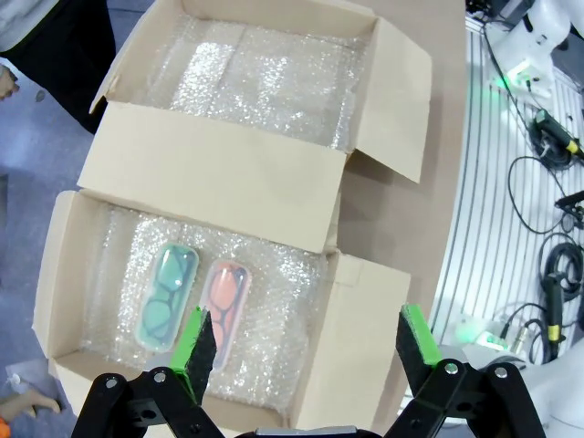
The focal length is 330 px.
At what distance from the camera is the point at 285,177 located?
0.422 m

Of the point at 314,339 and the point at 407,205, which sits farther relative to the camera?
the point at 407,205

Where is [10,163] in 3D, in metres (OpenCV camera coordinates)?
(-1.570, -0.336, 1.343)

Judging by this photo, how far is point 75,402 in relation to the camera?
35.5 cm

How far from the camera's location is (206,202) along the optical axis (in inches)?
16.90

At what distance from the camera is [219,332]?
1.500ft

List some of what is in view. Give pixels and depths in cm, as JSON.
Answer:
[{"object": "green case", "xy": [166, 294], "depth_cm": 43.6}, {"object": "pink case", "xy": [221, 302], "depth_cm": 46.7}]

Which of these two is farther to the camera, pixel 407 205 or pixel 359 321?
pixel 407 205

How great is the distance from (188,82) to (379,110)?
32.0 cm

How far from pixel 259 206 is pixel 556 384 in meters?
0.515

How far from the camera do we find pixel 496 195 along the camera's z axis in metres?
0.664

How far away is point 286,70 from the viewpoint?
520 millimetres

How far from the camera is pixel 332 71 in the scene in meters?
0.522

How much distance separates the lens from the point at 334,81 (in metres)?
0.519

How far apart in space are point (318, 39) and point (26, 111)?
1827mm

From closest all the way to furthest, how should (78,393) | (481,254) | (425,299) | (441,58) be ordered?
1. (78,393)
2. (425,299)
3. (441,58)
4. (481,254)

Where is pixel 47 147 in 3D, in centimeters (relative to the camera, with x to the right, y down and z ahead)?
(-127.9, -40.2, 137.1)

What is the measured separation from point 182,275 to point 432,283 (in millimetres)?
376
